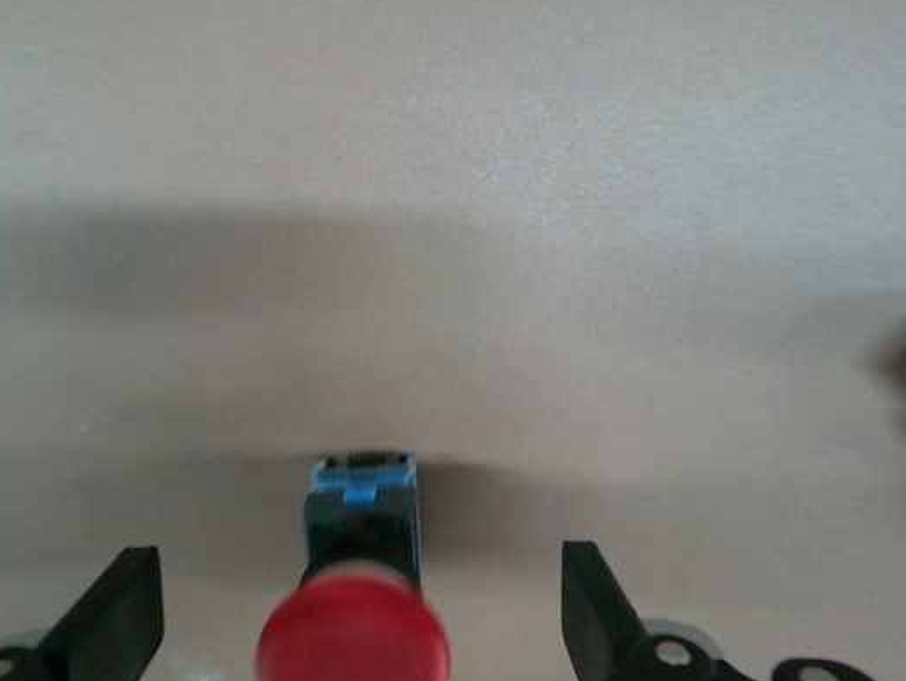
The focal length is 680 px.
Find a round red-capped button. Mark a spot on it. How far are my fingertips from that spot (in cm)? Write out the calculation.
Where the fingertips would meet: at (365, 559), depth ≈ 16.4 cm
Round red-capped button: at (354, 646), depth ≈ 13.8 cm
Forward = object depth − fingertip depth = 13.8 − 16.4 = -2.6 cm
Right of the fingertips ≈ -0.1 cm
Down from the fingertips ≈ 0.8 cm
Distance = √(forward² + right² + down²) = √((-2.6)² + (-0.1)² + 0.8²) = 2.7 cm
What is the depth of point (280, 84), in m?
0.193
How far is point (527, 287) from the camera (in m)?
0.204
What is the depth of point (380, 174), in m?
0.198
